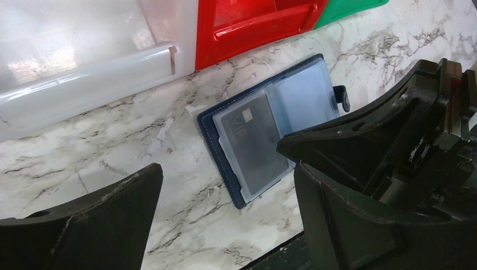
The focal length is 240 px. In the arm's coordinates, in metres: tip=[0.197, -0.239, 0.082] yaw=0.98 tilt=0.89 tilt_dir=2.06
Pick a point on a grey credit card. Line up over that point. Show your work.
Grey credit card: pixel (249, 125)
Where the gripper would land: (190, 151)
Offset right in the picture ≈ 0.053 m
Offset up in the picture ≈ 0.021 m
Picture right, in the arm's axes = (cos(yaw), sin(yaw)) = (cos(0.98), sin(0.98)) = (0.557, 0.830)
Picture up, in the arm's axes = (-sin(yaw), cos(yaw)) = (-0.830, 0.557)
Move = offset right × picture right + offset up × picture up = 0.053 × (0.557, 0.830) + 0.021 × (-0.830, 0.557) = (0.012, 0.056) m
Goal = tip + move = (0.197, -0.239) + (0.012, 0.056) = (0.209, -0.183) m
Distance to move = √(0.012² + 0.056²) = 0.057 m
Lined up before the move (within 0.02 m)? 0.057 ≥ 0.02, so no
